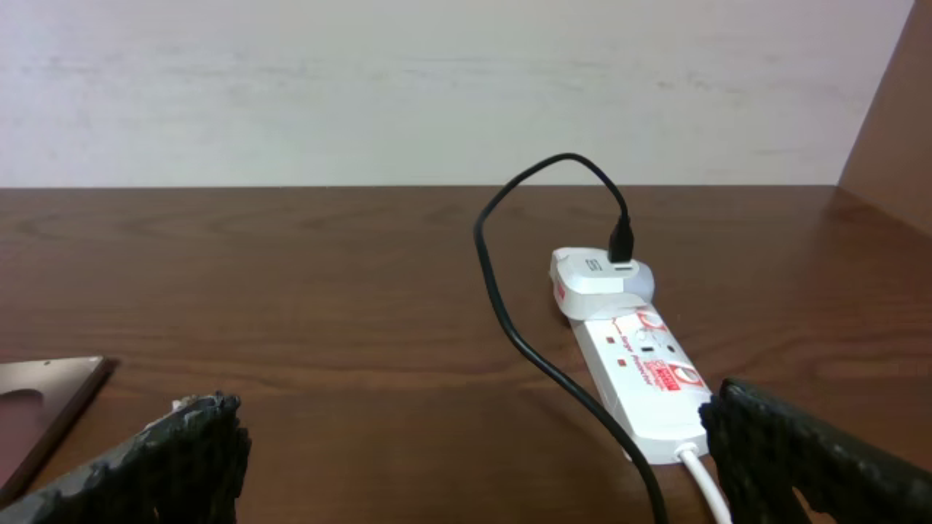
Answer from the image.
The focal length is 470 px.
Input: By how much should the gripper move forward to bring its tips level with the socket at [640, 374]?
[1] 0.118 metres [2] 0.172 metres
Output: [2] 0.172 metres
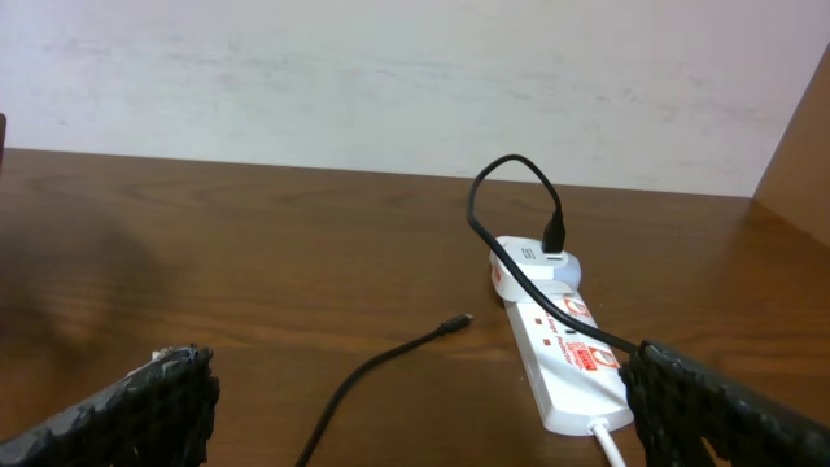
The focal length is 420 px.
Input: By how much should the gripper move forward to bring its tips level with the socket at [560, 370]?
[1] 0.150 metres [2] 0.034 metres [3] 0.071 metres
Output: [1] 0.150 metres
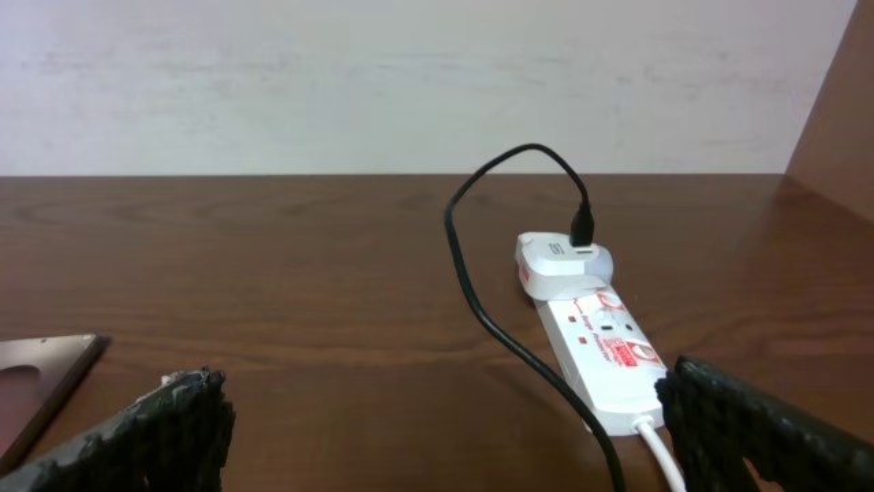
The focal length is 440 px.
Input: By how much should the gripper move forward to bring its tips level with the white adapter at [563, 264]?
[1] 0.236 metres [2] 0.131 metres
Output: [1] 0.236 metres
